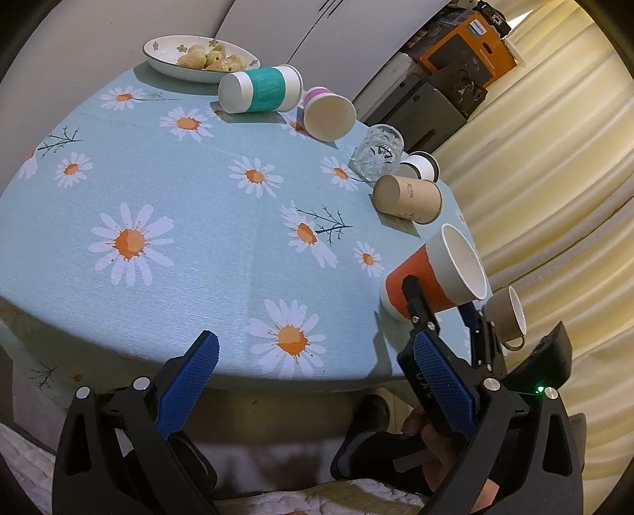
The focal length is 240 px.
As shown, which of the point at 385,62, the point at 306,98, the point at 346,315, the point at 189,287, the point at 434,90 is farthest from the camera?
the point at 385,62

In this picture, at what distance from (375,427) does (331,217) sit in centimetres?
59.6

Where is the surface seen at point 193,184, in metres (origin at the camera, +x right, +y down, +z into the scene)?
(-0.105, -0.068, 0.179)

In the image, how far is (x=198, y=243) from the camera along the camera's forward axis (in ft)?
0.527

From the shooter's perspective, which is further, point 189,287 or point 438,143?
point 438,143

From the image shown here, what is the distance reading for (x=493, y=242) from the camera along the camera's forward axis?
902 millimetres

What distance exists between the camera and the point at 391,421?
65.8 cm

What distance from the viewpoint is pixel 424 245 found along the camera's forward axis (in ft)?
0.662

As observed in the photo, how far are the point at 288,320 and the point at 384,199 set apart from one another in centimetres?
21.0

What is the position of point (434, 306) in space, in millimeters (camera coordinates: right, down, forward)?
(103, 37, 197)

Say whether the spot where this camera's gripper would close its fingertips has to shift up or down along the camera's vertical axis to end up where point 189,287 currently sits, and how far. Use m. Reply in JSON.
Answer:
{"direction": "up", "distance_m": 0.020}

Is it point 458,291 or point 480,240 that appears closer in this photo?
point 458,291

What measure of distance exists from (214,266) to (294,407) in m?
0.521

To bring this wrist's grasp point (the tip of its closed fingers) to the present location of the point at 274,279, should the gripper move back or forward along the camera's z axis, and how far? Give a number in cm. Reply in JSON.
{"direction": "forward", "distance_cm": 5.3}

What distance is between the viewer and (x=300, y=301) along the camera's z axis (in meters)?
0.187

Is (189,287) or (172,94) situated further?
(172,94)

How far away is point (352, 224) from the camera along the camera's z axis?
271 mm

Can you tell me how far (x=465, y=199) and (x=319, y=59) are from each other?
1.180 meters

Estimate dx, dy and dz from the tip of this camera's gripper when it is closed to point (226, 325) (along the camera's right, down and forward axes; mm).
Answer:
(-59, 4, 16)

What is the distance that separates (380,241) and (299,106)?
273mm

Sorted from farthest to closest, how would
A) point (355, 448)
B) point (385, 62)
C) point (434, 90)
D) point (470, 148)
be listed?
point (385, 62)
point (470, 148)
point (434, 90)
point (355, 448)

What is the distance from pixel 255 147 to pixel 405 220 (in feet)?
0.787

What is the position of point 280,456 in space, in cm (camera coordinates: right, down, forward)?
(-9.0, 45.7, 44.8)

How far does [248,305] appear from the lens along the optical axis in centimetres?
16.2

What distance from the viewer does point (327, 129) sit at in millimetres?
316

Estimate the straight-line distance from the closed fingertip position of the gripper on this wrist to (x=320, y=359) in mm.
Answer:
54

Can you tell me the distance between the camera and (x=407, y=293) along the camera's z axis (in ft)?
0.633
